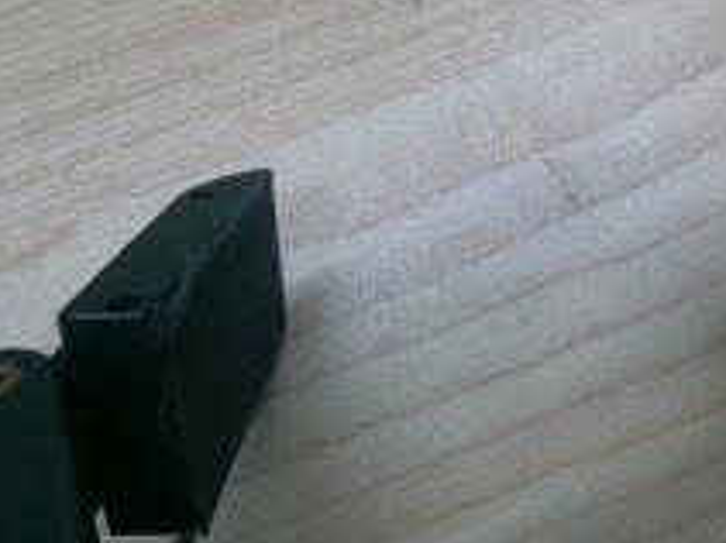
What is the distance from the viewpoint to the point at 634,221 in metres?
0.106

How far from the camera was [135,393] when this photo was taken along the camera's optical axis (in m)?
0.068

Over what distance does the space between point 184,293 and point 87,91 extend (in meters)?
0.070

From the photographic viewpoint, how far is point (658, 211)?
0.106 metres

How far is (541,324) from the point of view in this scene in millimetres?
102

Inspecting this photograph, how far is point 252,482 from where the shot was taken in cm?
9.9

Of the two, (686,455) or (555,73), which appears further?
(555,73)

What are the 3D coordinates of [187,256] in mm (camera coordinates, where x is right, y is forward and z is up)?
(-16, 74, 2)

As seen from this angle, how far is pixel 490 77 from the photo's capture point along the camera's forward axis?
0.119 m

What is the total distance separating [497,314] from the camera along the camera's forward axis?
104 millimetres

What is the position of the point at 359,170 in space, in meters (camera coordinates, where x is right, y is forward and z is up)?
(0.000, 0.115, 0.016)

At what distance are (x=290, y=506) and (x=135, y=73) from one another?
74 mm

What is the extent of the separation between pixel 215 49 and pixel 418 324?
0.059 m

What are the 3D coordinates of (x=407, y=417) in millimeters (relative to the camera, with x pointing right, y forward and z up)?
(6, 100, -19)

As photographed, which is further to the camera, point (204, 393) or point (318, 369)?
point (318, 369)

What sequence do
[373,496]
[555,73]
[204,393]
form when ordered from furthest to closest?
[555,73], [373,496], [204,393]

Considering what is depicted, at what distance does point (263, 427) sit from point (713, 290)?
0.213ft

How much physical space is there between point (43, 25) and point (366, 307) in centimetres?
7.7

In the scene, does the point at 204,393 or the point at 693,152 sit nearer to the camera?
the point at 204,393

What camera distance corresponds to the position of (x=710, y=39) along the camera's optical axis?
0.117 m

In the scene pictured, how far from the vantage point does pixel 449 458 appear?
0.318ft

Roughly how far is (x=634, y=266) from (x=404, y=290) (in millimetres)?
33

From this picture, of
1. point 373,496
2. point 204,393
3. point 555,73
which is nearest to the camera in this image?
point 204,393
